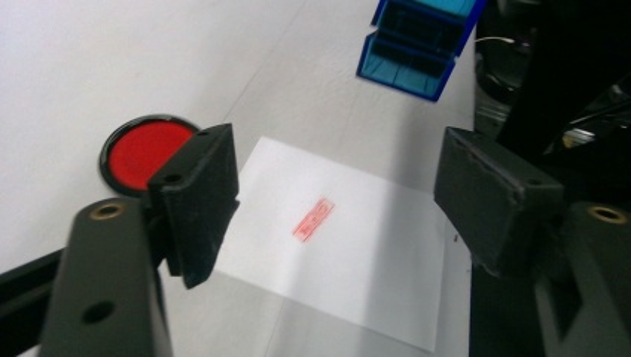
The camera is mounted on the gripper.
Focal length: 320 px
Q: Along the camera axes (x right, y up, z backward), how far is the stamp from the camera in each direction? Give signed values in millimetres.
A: (0, -25, -217)
